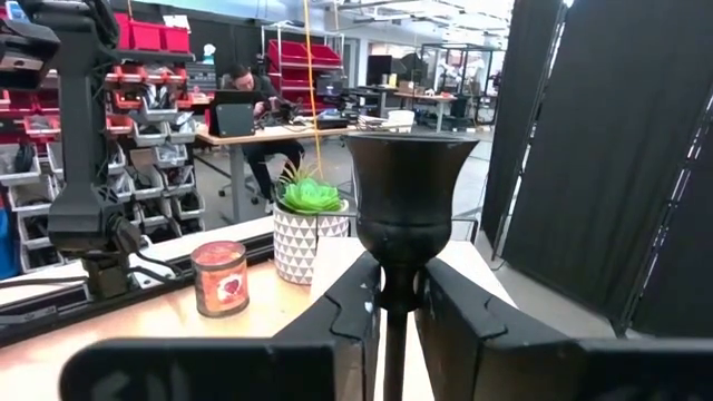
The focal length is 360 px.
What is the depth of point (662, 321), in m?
1.71
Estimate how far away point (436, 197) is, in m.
0.09
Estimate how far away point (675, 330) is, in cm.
166.2
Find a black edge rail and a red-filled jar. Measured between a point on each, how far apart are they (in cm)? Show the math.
Black edge rail: pixel (60, 307), depth ≈ 48.8 cm
Red-filled jar: pixel (218, 260), depth ≈ 50.5 cm
Offset across the image ≈ 22.2 cm
Depth offset = 50.5 − 48.8 = 1.7 cm
Total distance = √(offset across the image² + depth offset²) = √(22.2² + 1.7²) = 22.3 cm
